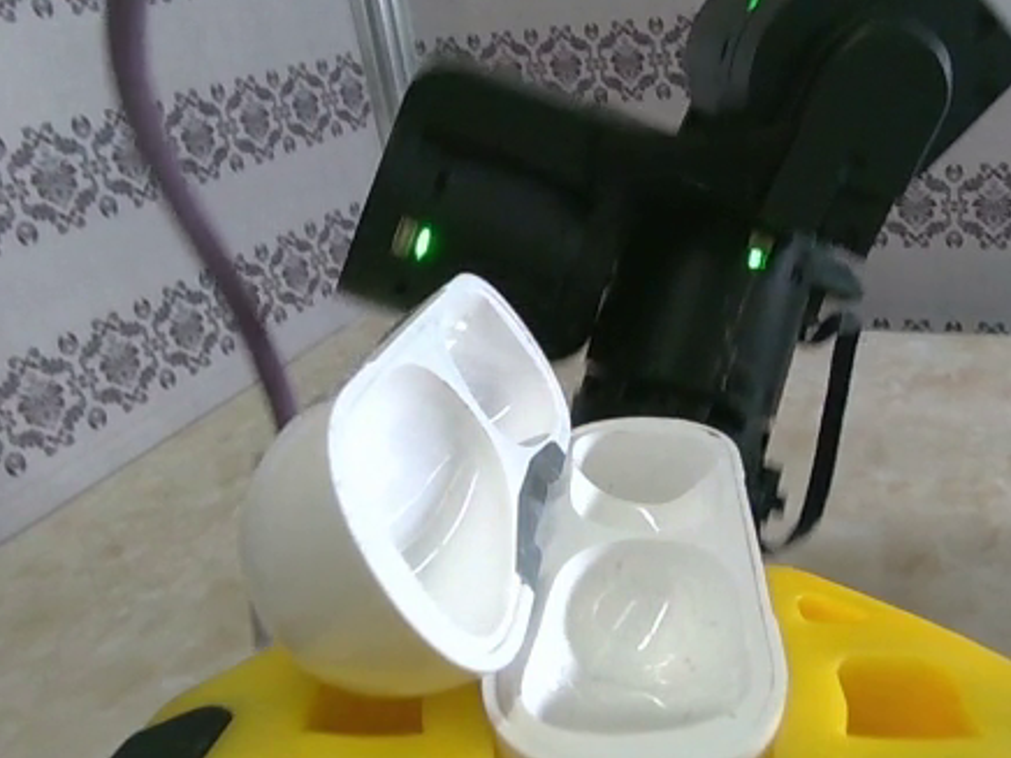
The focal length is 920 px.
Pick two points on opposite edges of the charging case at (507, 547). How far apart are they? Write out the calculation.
True span ~ 3.6 cm
Opposite edges: (324, 406), (766, 748)
Apparent span = sqrt((766 - 324)**2 + (748 - 406)**2) = 559 px
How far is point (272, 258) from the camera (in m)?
0.77
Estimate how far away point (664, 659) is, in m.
0.07
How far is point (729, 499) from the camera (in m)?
0.09
